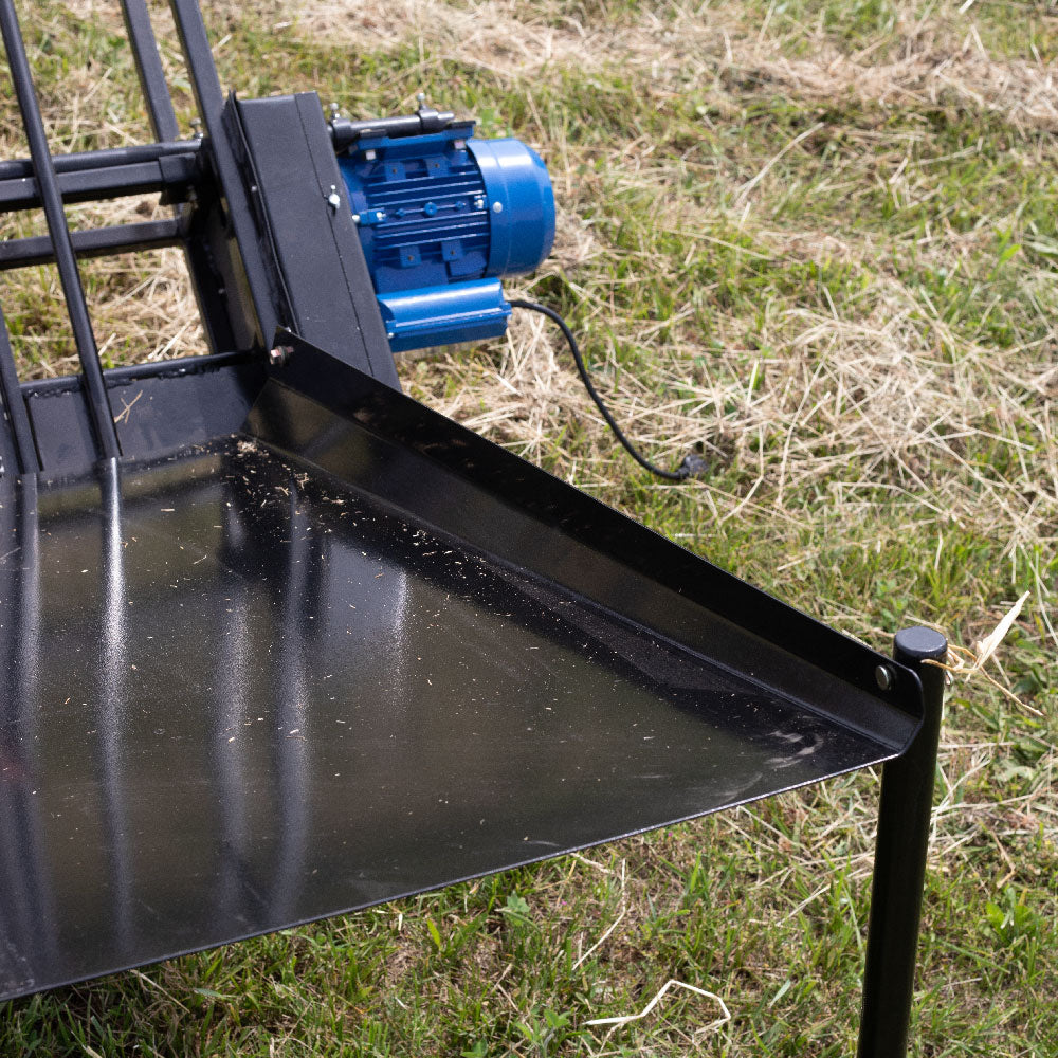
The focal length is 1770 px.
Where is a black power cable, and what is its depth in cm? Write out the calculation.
Location: (586, 379)
Opposite edges: (518, 298), (681, 480)
Apparent span = sqrt((681 - 518)**2 + (480 - 298)**2) = 244 px
Real span ~ 28.1 cm
Depth = focal length * real span / apparent span = 1770 * 28.1 / 244 = 203.8 cm
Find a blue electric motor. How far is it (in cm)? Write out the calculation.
Location: (445, 224)
Opposite edges: (420, 108), (469, 341)
Apparent span = sqrt((469 - 420)**2 + (341 - 108)**2) = 238 px
Real span ~ 22.7 cm
Depth = focal length * real span / apparent span = 1770 * 22.7 / 238 = 168.8 cm
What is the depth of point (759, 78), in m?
2.735
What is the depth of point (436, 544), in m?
1.342
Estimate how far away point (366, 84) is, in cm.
251.7
